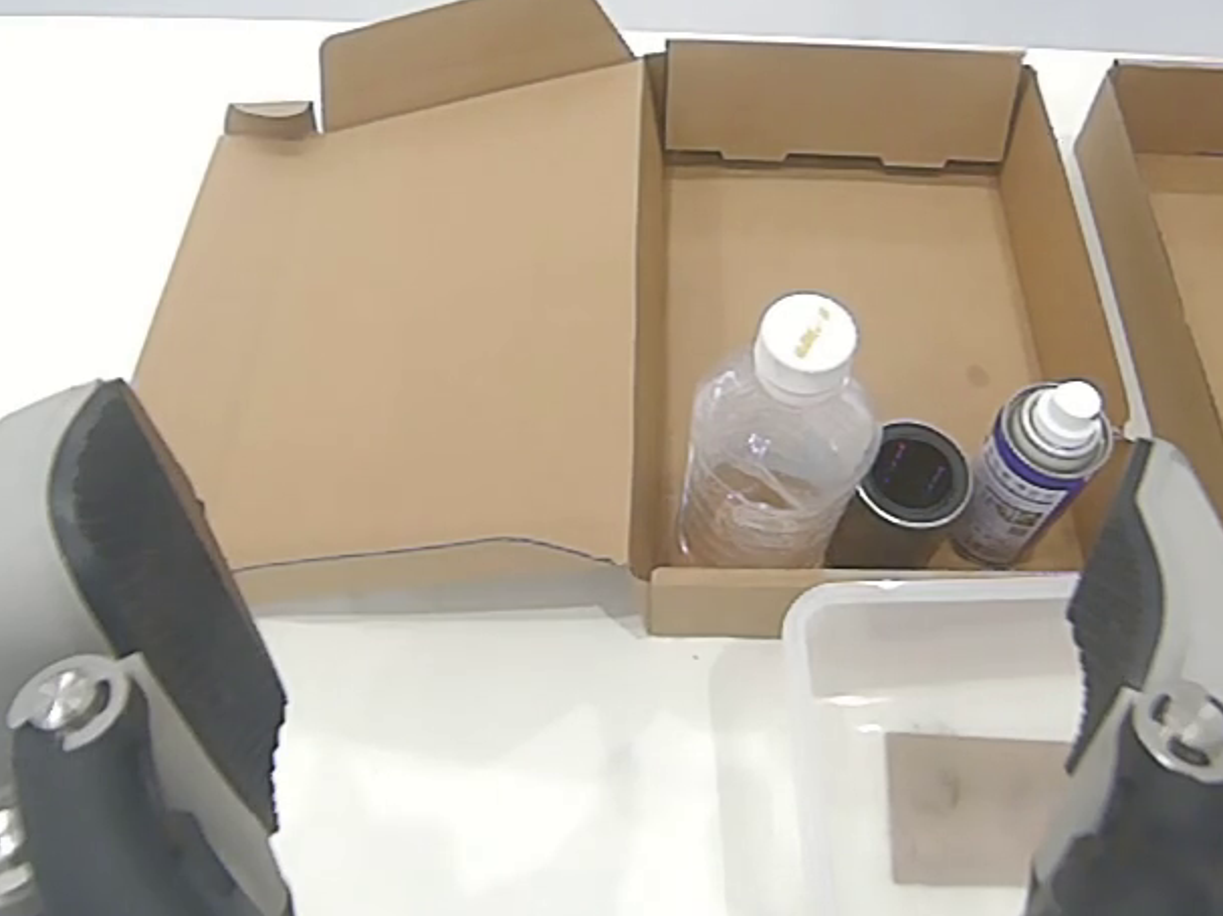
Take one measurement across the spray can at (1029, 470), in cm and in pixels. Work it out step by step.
Real size ≈ 4.0 cm
Opposite edges: (988, 437), (1069, 503)
Apparent size = √((1069 - 988)² + (503 - 437)²) = 104 px
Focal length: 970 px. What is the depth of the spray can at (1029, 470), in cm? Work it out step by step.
Depth = focal length × real size / apparent size = 970 × 4.0 / 104 = 37.3 cm
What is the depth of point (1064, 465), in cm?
37.1
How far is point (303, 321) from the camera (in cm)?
50.8
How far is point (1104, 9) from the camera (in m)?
1.981
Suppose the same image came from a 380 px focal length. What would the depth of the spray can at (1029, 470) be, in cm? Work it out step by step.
Depth = focal length × real size / apparent size = 380 × 4.0 / 104 = 14.6 cm
